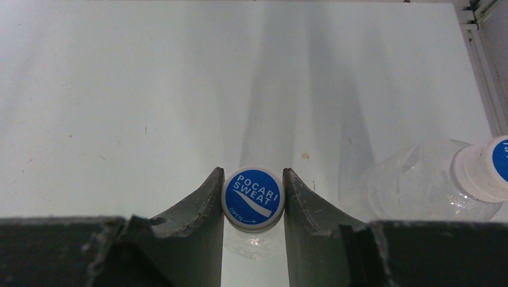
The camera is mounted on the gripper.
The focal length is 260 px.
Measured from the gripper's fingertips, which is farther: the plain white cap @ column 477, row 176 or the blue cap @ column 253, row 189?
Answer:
The plain white cap.
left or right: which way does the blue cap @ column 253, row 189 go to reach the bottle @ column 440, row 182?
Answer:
Right.
